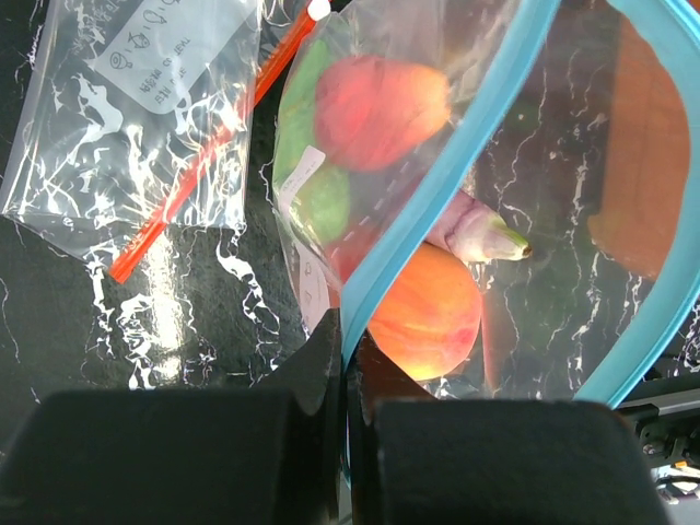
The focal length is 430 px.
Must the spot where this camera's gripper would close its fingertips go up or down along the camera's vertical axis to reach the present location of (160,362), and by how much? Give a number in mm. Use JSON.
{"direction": "down", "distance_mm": 57}

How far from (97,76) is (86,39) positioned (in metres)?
0.021

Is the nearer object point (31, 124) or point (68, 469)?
point (68, 469)

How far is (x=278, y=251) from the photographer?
339 millimetres

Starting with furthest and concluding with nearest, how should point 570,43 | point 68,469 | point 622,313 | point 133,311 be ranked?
1. point 622,313
2. point 570,43
3. point 133,311
4. point 68,469

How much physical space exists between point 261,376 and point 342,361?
0.928 feet

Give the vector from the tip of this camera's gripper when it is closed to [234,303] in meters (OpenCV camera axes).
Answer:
(-0.092, 0.010, 0.192)

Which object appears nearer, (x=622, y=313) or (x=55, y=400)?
(x=55, y=400)

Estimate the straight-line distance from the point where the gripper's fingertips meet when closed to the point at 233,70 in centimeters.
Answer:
22.6

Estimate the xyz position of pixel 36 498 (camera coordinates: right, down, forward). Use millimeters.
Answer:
(-22, 16, 30)

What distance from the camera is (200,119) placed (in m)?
0.297

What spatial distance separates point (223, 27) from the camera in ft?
0.931

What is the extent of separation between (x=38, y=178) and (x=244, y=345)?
18.7 cm

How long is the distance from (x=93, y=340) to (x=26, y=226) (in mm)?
93

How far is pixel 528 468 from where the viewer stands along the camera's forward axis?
0.031 m

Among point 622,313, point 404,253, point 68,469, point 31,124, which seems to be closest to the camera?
point 68,469

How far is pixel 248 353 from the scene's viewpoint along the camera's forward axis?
1.167ft

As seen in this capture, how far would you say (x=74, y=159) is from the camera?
0.285m

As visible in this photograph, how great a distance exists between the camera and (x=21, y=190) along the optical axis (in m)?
0.281

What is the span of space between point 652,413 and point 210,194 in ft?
1.802

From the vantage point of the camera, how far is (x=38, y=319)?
0.307 meters

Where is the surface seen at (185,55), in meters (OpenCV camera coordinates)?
(-0.111, -0.142, 0.283)

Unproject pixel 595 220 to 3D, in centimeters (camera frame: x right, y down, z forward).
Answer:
(23.3, -4.4, 40.5)

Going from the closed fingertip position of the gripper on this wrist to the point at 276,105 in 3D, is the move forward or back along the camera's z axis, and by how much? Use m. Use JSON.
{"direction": "forward", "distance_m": 0.159}

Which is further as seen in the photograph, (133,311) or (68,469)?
(133,311)

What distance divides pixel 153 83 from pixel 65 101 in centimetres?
5.6

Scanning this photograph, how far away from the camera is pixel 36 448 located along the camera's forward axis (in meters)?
0.032
